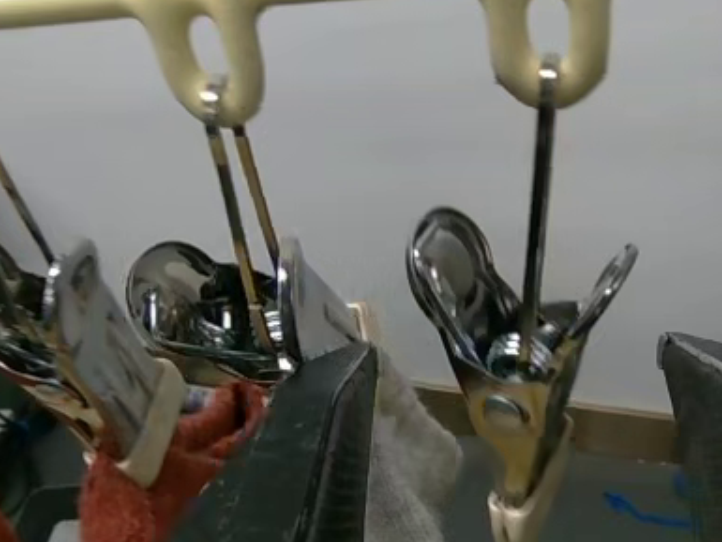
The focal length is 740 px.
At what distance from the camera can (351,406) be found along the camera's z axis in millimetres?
85

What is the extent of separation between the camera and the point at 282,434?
3.06 inches

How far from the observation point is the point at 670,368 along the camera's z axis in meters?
0.10

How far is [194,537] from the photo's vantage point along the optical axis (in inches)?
2.71

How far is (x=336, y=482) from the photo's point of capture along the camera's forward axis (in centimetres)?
7.4

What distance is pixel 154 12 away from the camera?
0.487 ft
